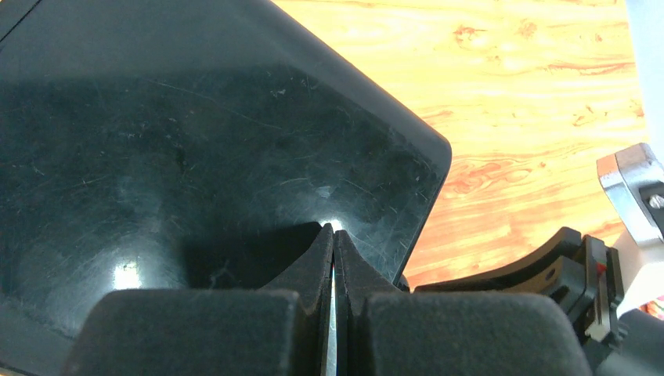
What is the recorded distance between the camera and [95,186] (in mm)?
120

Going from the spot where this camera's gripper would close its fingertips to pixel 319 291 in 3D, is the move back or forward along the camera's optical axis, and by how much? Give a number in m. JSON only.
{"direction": "back", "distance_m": 0.070}

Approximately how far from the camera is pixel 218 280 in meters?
0.133

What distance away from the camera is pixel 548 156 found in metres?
0.475

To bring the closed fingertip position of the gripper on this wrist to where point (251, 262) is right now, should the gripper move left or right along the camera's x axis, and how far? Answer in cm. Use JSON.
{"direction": "left", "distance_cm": 3.5}

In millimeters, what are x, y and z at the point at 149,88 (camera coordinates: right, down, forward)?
(-72, -39, 128)

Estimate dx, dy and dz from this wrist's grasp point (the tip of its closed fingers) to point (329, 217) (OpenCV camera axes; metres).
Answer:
(-0.003, -0.007, 0.001)

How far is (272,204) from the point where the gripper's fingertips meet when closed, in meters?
0.031

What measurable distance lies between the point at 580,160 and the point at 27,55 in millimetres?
607

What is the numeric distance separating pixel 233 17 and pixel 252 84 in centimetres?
2.9

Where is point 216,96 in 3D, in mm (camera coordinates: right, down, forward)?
(-49, -38, 137)

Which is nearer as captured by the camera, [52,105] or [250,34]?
[52,105]

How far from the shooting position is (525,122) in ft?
1.514

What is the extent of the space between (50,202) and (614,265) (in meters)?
0.257

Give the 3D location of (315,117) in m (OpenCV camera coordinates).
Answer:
(-0.010, -0.033, 0.151)

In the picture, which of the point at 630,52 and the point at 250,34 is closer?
the point at 250,34

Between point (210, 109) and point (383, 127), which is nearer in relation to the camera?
point (210, 109)

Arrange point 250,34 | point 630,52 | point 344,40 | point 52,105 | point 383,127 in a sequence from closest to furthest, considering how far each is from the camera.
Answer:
point 52,105 < point 250,34 < point 383,127 < point 344,40 < point 630,52

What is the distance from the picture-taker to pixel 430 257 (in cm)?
39.1

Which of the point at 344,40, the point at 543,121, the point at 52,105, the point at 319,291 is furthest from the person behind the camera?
the point at 543,121

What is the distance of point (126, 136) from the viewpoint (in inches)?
4.90

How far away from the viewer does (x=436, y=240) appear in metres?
0.396

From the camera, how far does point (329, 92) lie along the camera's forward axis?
15.4 centimetres

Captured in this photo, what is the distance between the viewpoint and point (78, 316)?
0.116m

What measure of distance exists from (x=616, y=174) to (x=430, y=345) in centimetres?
18.1

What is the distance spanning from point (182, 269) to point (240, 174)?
0.043m

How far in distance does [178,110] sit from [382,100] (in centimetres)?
9.2
